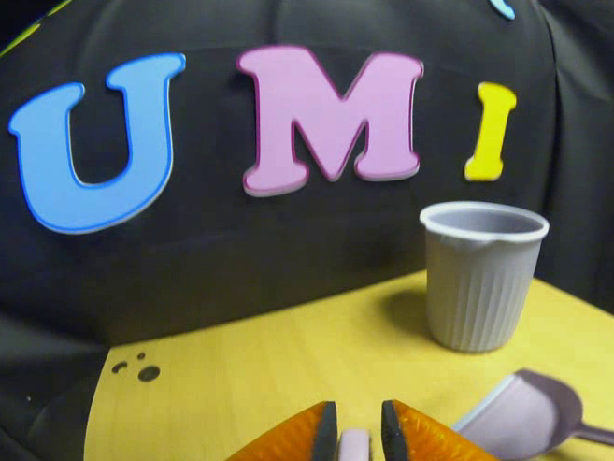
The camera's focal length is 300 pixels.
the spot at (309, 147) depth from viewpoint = 20.1 inches
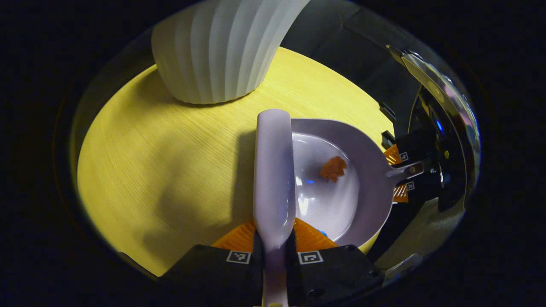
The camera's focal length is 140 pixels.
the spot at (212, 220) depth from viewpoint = 5.1 inches
